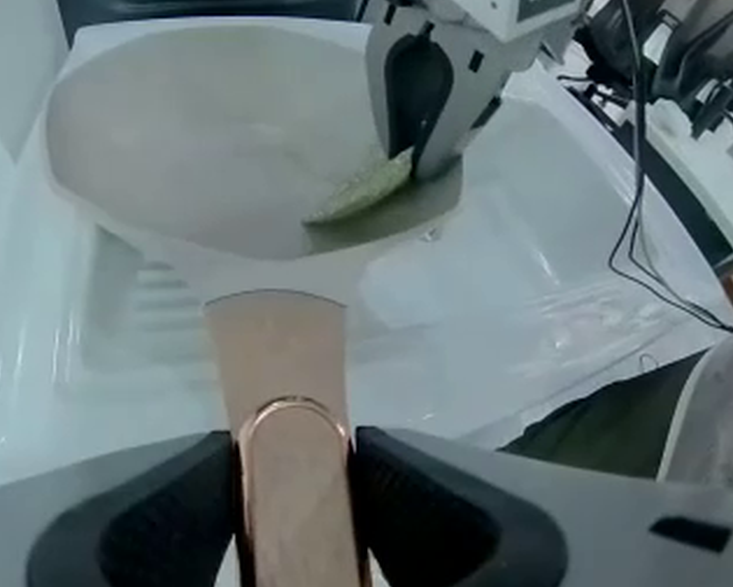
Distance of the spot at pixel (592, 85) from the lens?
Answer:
1448 millimeters
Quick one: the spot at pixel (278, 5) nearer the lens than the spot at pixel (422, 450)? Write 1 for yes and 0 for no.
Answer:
0
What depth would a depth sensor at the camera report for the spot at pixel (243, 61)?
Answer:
288 millimeters
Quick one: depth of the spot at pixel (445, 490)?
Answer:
78 millimeters
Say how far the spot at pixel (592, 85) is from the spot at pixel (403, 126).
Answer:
1845 millimeters
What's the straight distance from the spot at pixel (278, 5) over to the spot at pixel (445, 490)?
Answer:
628 millimeters
